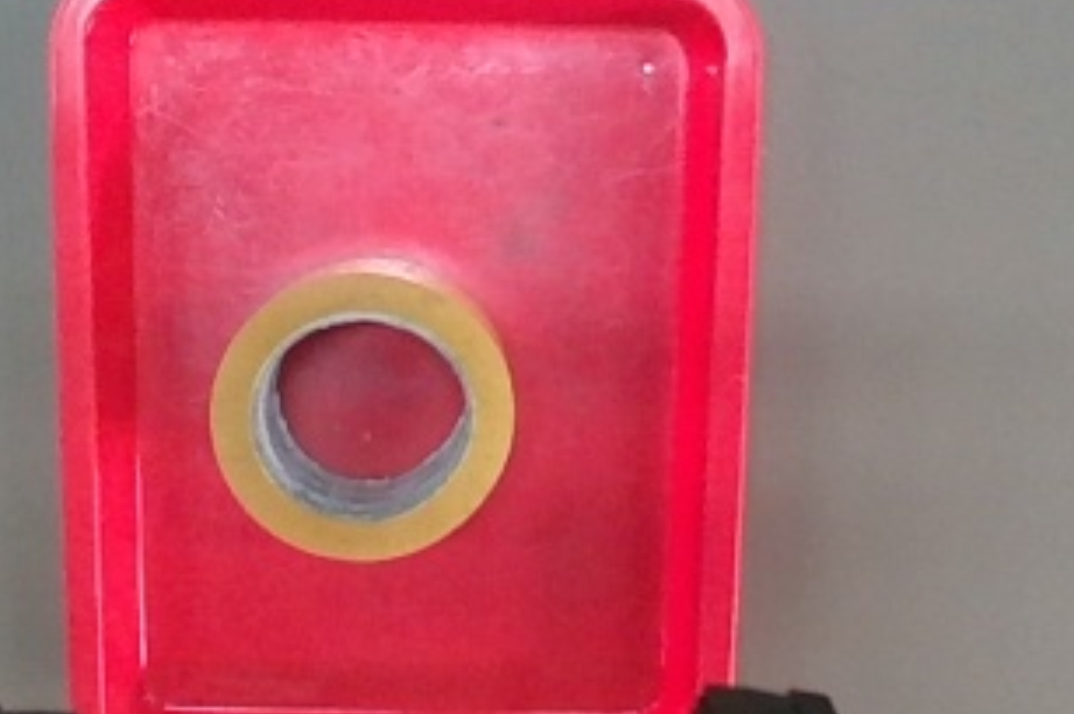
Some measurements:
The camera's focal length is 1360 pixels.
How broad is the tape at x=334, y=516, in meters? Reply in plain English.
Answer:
For the tape at x=334, y=516, the width is 0.11 m.
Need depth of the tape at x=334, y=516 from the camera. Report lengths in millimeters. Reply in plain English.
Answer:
Relative to the camera, the tape at x=334, y=516 sits at a depth of 505 mm.
